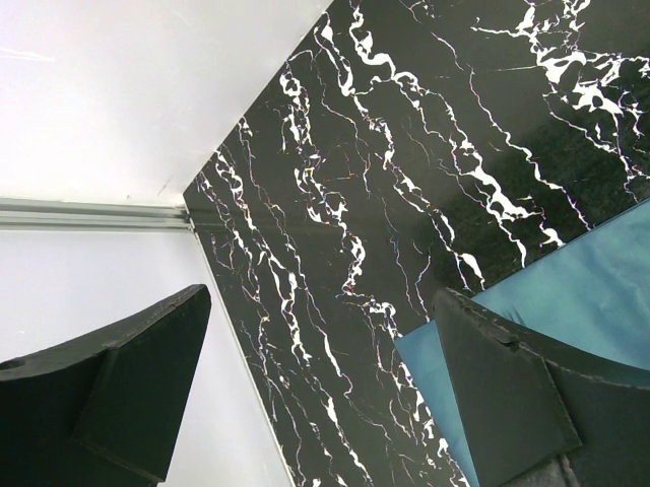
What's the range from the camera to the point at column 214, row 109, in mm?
522mm or so.

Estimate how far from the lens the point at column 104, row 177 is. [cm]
53.8cm.

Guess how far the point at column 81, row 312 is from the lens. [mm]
The depth is 504mm.

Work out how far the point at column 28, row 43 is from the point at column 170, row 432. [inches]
Close to 15.7in.

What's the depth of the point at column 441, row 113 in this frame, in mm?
Its depth is about 379mm.

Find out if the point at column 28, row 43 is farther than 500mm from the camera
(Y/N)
N

